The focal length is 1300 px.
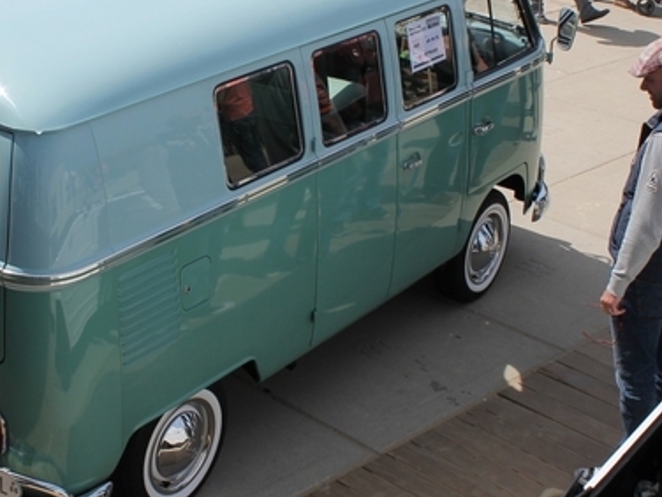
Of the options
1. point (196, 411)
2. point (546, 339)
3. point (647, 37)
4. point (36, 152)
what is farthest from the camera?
point (647, 37)

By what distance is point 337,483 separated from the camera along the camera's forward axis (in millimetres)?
5697

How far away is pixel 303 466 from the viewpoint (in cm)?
581

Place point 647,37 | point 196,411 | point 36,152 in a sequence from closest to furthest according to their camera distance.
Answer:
1. point 36,152
2. point 196,411
3. point 647,37

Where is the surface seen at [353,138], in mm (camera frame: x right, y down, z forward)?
(97, -492, 5800)

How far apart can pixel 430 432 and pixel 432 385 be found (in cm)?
43

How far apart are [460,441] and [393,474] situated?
0.44 m

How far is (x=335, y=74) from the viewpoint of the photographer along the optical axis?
571 cm

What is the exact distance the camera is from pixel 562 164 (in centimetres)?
931

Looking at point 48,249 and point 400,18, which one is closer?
point 48,249

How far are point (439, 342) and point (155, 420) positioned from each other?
2.24 metres

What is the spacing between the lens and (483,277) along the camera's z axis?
24.3 ft

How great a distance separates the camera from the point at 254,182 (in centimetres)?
523

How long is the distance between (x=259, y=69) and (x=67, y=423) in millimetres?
1636

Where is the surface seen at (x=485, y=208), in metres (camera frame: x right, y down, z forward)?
(0.84, -0.22, 7.20)

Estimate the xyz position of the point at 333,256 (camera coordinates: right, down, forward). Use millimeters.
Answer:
(10, 34, 5833)

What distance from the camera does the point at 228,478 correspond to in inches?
224

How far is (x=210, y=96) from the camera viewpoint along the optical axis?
5.01 meters

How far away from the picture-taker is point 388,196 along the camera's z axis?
6117mm

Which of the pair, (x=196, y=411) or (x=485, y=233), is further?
(x=485, y=233)

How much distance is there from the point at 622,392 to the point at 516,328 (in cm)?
148

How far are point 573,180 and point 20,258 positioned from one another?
5411 millimetres

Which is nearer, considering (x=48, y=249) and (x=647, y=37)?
(x=48, y=249)
